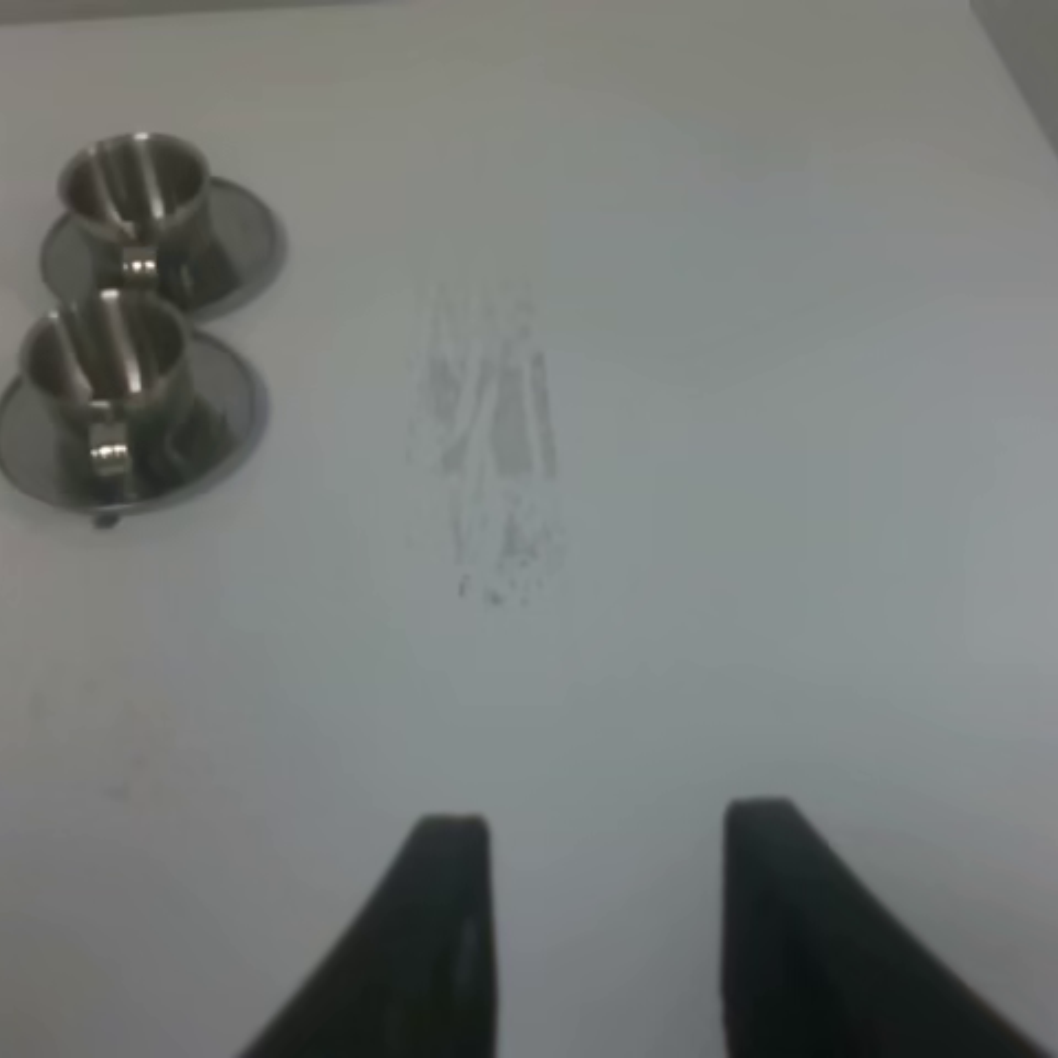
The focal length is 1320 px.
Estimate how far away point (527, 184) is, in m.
0.59
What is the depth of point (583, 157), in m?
0.60
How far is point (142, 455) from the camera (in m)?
0.46
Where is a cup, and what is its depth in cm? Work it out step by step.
Position in the image: (133, 188)
Opposite edges: (76, 221), (211, 216)
Size in the image = sqrt((211 - 76)^2 + (221 - 216)^2) = 135 px
True size: about 5.0 cm
Distance = focal length * true size / size in the image = 1320 * 5.0 / 135 = 48.9 cm
